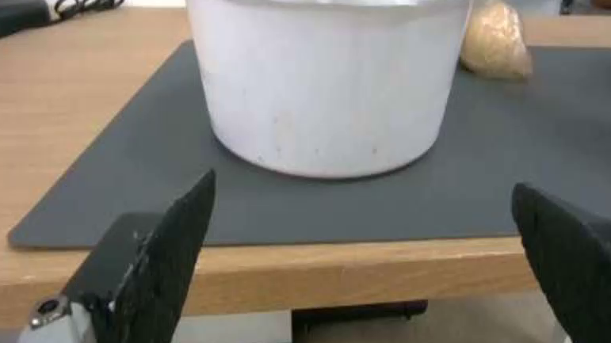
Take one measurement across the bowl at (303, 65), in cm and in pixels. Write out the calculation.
Real size ≈ 18.5 cm
Edge pixels: (197, 59), (454, 74)
Size in pixels = √((454 − 197)² + (74 − 59)²) = 257 px
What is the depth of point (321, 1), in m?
0.21
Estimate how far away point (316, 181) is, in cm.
27.5
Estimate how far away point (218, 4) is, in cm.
22.8
